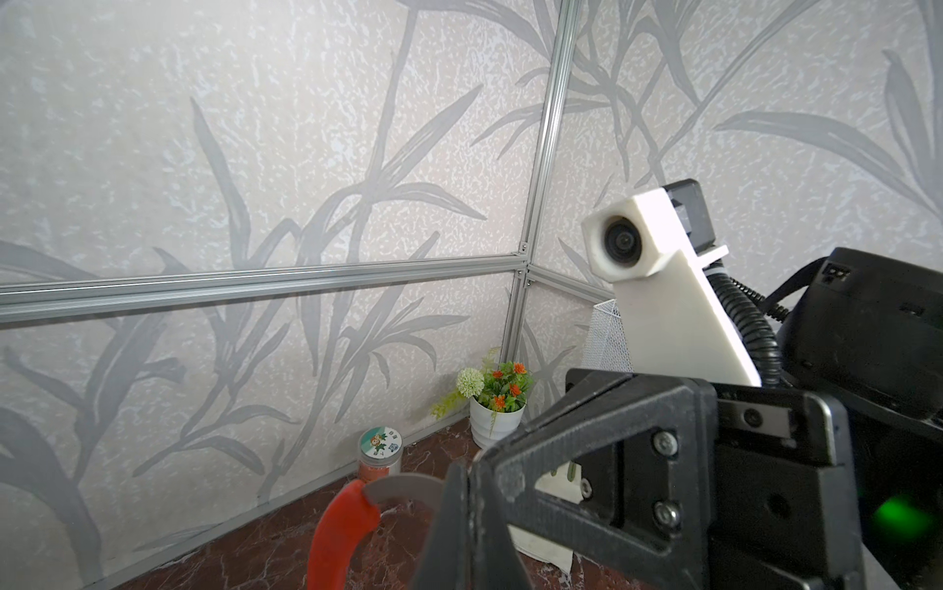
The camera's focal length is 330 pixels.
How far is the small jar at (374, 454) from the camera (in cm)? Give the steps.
True size: about 7.7 cm
Opposite edges: (358, 454), (401, 454)
Size in pixels = 401 - 358 = 43 px
Depth = focal length * true size / size in pixels = 330 * 7.7 / 43 = 59.1 cm
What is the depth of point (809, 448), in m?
0.102
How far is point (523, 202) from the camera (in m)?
0.818
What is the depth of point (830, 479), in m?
0.095
